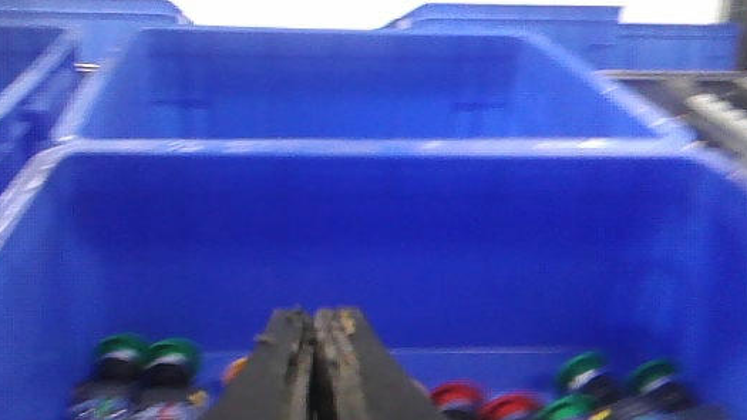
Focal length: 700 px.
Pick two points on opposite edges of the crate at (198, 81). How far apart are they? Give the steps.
Actual size ≈ 42.6 cm
Opposite edges: (86, 84), (615, 84)
Apparent size = 615 − 86 = 529 px
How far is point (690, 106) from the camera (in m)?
1.07
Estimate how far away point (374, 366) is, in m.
0.10
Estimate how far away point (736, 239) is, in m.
0.42
